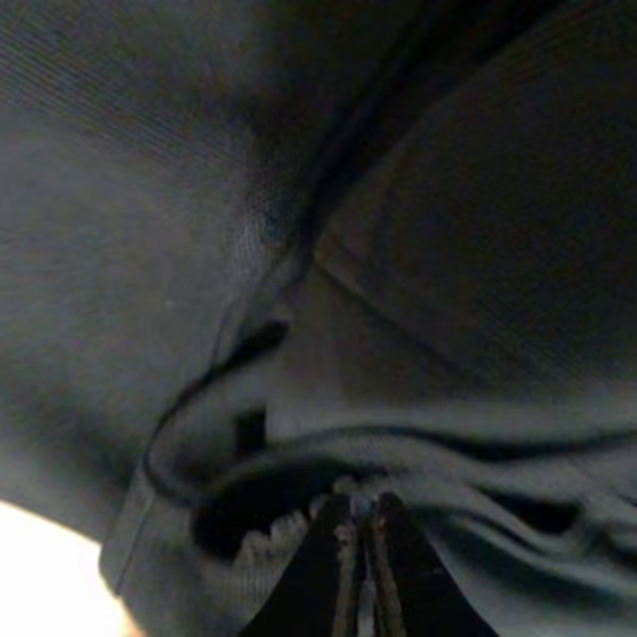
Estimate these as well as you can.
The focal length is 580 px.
Operator: how far is the black garment seen at [275, 245] off the gripper line vertically in the hand cam
Robot: 32 mm up
Operator: Is the black garment seen at [275, 245] left or right of the robot hand?
Robot: left
Operator: What distance along the pointing axis separates the jaws from the black garment seen at [275, 245]?
Robot: about 47 mm
